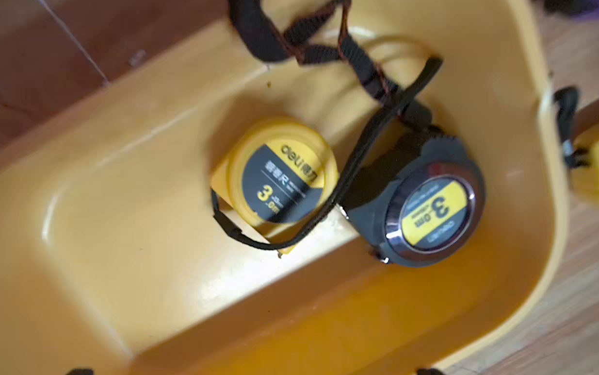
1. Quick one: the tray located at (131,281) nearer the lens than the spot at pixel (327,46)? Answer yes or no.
No.
